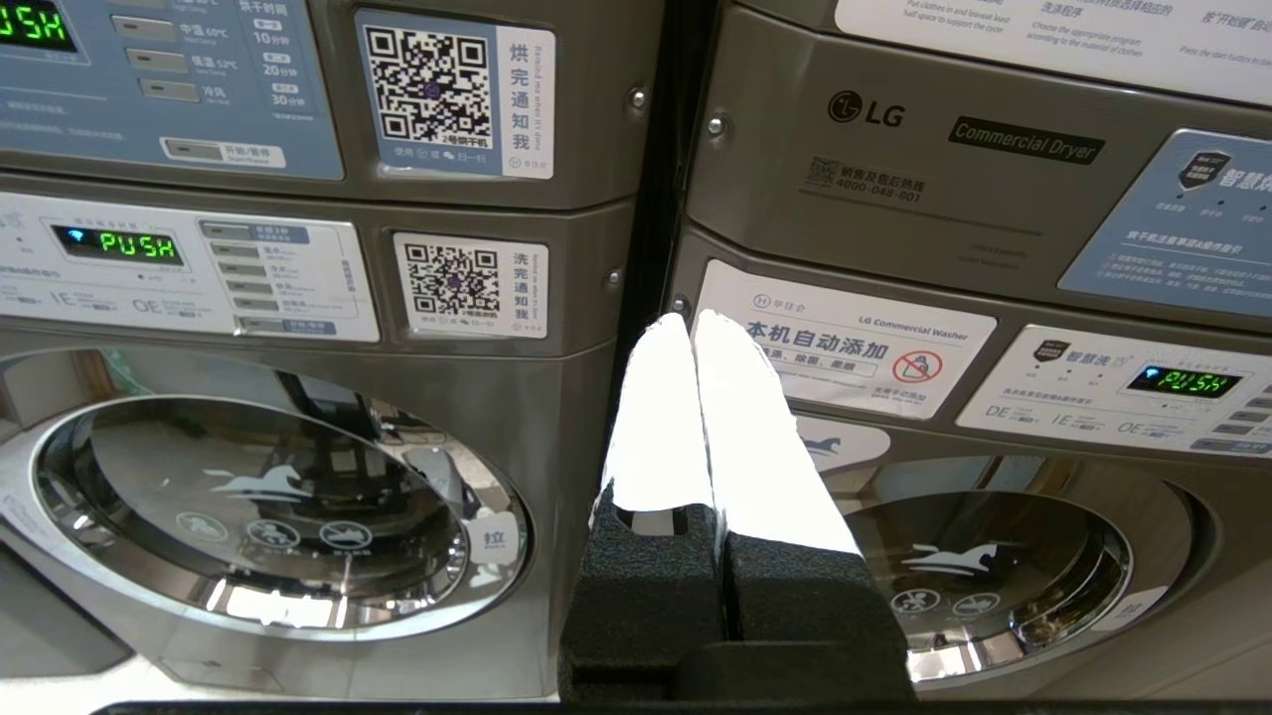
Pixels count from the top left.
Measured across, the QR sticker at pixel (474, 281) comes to 0.10 m.
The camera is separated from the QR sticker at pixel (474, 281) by 0.45 m.
